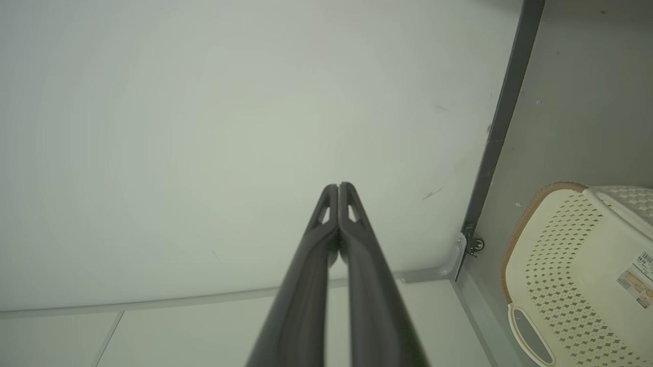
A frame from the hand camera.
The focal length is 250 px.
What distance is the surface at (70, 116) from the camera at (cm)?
49.5 cm.
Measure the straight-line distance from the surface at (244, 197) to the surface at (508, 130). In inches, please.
26.8 in.
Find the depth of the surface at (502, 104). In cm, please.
56.8 cm.
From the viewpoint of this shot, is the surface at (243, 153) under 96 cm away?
Yes.
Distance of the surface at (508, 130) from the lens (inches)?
23.8 in.
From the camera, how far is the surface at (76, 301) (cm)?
85.1 cm.
